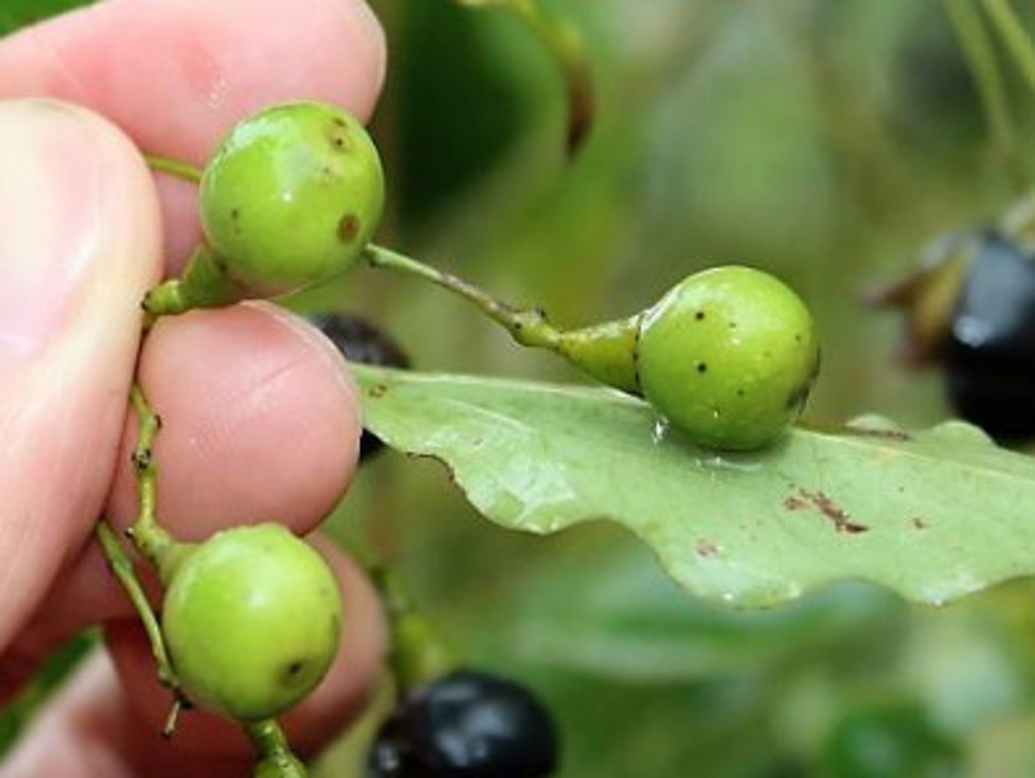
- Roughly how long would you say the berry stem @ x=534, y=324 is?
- 18 millimetres.
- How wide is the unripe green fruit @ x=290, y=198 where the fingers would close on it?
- 12 millimetres.
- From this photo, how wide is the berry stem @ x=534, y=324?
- 2 millimetres.
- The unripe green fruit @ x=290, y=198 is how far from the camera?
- 199 millimetres.
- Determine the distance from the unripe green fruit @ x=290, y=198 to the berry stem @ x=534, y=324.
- 21 millimetres.
